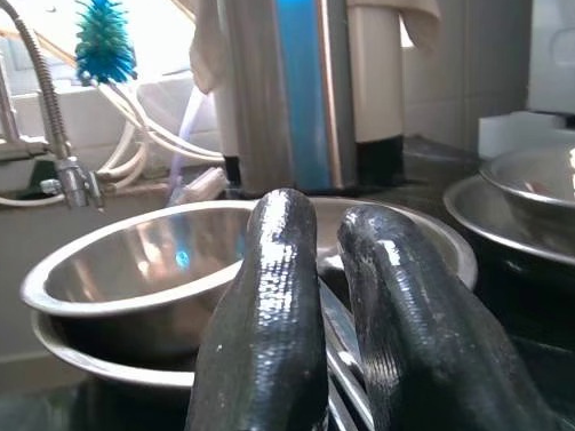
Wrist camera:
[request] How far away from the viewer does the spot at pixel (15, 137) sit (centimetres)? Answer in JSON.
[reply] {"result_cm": 56}
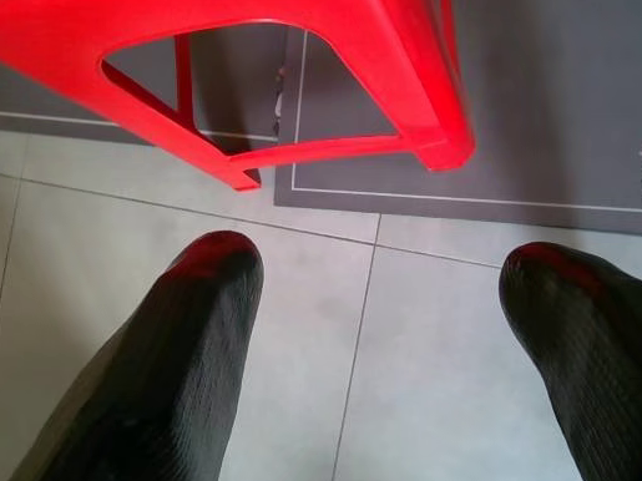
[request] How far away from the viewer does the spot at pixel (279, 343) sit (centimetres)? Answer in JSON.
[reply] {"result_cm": 70}
